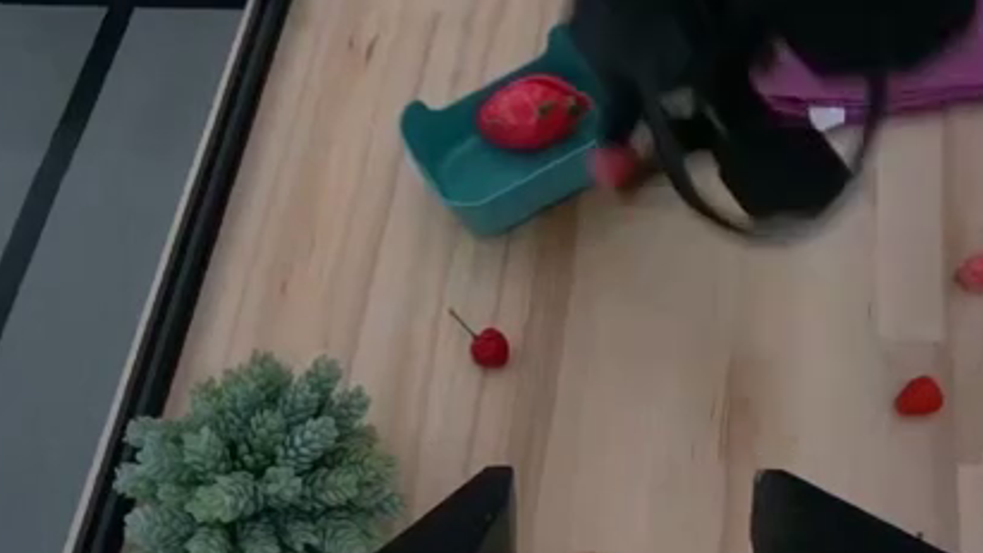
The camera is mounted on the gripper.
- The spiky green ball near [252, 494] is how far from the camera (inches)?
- About 14.5 inches from the camera.
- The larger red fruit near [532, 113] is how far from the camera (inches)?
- About 21.3 inches from the camera.
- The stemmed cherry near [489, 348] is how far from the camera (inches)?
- About 19.9 inches from the camera.
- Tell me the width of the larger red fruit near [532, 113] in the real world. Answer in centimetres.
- Around 5.2 centimetres, I'd say.
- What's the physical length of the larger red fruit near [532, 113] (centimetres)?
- My estimate is 7.4 centimetres.
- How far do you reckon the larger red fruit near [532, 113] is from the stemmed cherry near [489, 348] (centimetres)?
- Around 17.1 centimetres.
